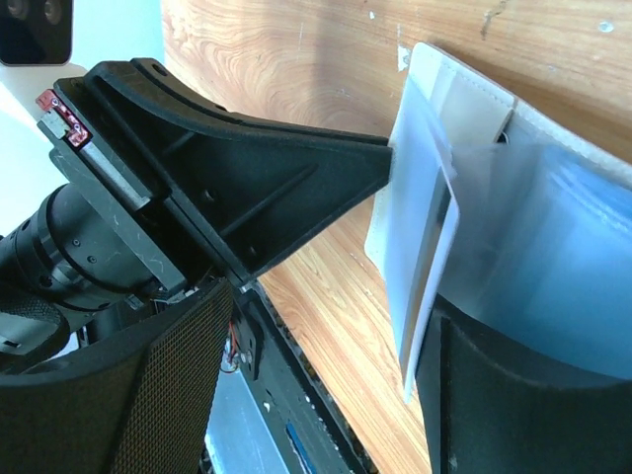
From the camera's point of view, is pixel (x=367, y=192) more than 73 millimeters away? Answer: Yes.
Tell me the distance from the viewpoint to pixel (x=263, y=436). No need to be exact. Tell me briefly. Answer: Estimated at 465 millimeters.
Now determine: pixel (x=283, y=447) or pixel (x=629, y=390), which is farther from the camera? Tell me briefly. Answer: It's pixel (x=283, y=447).
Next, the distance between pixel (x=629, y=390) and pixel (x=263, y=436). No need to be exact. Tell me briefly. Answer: Straight line: 480 millimeters.
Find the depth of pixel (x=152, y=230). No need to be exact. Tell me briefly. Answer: Pixel (x=152, y=230) sits about 166 millimeters away.
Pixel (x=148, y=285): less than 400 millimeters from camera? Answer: Yes.
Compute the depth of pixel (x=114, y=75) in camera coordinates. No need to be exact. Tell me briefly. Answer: Looks like 154 millimeters.
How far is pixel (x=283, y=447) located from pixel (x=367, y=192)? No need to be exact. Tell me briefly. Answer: Estimated: 319 millimeters.
